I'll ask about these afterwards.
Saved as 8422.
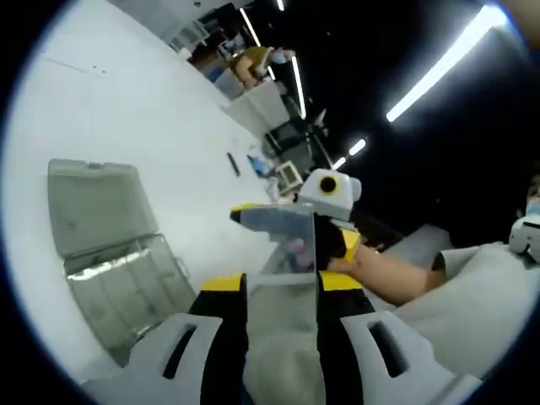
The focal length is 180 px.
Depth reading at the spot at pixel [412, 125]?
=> Its depth is about 219 centimetres.
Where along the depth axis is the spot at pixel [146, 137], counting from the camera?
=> Somewhere near 30 centimetres.
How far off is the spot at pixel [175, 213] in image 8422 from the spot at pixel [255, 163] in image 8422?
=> About 78 centimetres.
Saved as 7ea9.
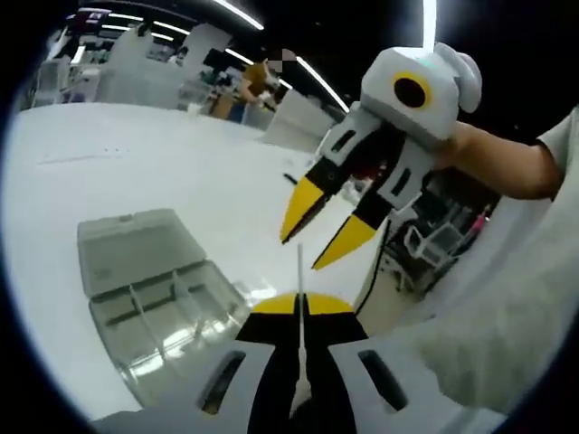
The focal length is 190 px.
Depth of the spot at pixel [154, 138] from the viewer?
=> Looks like 45 centimetres.
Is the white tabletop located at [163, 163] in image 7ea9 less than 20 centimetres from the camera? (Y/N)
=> N
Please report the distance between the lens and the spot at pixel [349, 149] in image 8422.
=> 487 centimetres from the camera.
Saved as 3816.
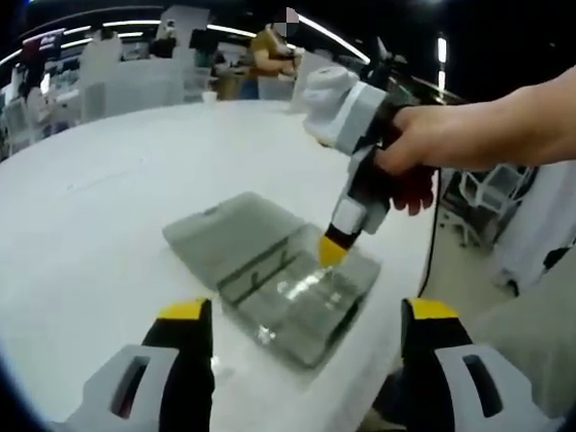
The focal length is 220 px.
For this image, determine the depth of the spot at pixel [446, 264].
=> Close to 153 centimetres.
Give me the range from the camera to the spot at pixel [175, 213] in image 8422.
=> Estimated at 31 centimetres.
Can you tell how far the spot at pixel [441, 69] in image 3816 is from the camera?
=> I'd estimate 288 centimetres.
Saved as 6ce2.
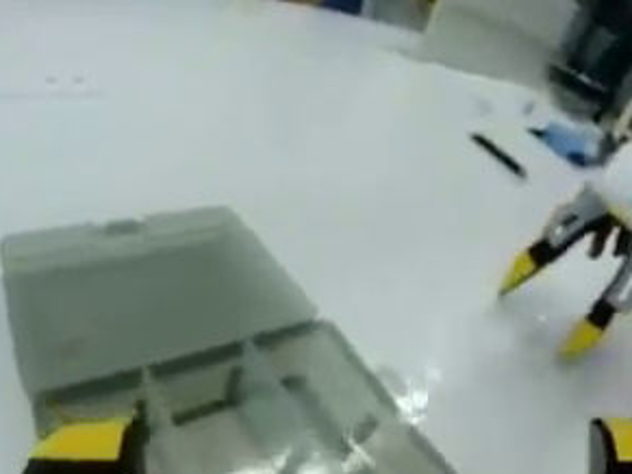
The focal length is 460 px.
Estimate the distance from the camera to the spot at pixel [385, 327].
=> It's about 33 centimetres away.
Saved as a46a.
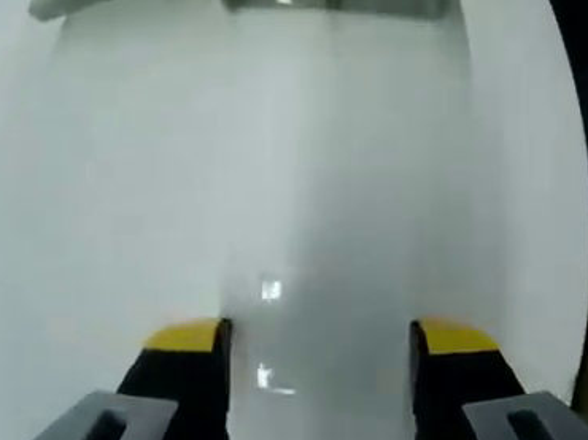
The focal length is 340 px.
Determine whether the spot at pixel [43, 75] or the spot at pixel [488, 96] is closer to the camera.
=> The closer one is the spot at pixel [488, 96].
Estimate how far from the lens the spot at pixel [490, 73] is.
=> Its depth is about 13 centimetres.
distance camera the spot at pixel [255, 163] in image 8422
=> It's 105 centimetres away.
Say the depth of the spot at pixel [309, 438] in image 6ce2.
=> 24 centimetres.
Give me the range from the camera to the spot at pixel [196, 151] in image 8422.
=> Depth: 49 centimetres.
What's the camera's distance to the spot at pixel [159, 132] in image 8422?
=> About 35 centimetres.
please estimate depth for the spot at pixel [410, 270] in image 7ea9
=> I'd estimate 264 centimetres.
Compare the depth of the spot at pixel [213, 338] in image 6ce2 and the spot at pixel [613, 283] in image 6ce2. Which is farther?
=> The spot at pixel [613, 283] in image 6ce2 is deeper.
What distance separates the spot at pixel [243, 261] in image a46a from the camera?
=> About 13 centimetres from the camera.
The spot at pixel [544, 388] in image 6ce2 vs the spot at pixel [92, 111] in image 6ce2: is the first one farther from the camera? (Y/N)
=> N
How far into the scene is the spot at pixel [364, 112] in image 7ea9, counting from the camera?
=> Looks like 14 centimetres.
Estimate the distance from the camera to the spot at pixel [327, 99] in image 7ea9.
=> 408 centimetres or so.
